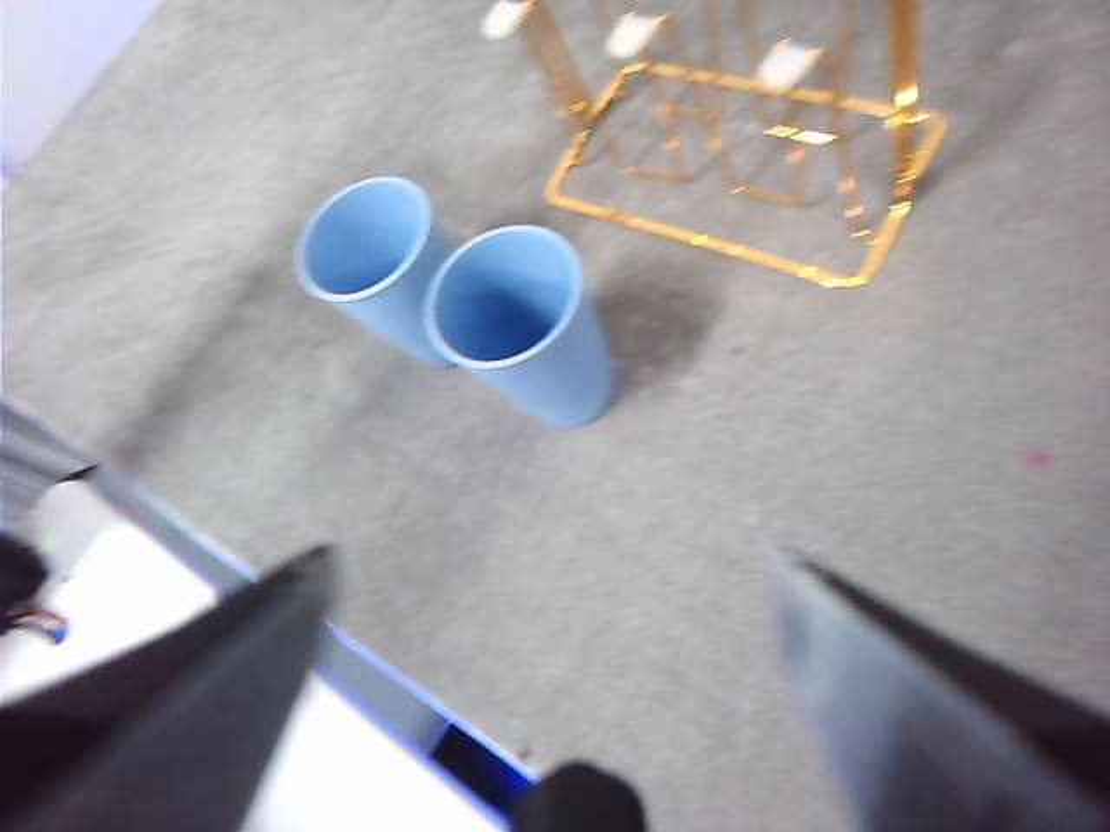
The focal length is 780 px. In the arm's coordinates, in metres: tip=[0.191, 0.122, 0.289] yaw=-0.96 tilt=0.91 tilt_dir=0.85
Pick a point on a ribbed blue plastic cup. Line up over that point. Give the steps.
Ribbed blue plastic cup: pixel (510, 312)
Spot straight below the gripper: (736, 748)
Offset right in the picture ~ -0.100 m
Offset up in the picture ~ 0.229 m
Picture right, in the arm's axes = (cos(yaw), sin(yaw)) = (cos(-0.96), sin(-0.96)) = (0.574, -0.819)
Picture up, in the arm's axes = (-sin(yaw), cos(yaw)) = (0.819, 0.574)
Move = offset right * picture right + offset up * picture up = -0.100 * (0.574, -0.819) + 0.229 * (0.819, 0.574) = (0.130, 0.213) m
Target = tip + move = (0.191, 0.122) + (0.130, 0.213) = (0.321, 0.335) m
Length of the move = sqrt(0.130**2 + 0.213**2) = 0.250 m
Lined up before the move (within 0.02 m)? 0.250 >= 0.02, so no
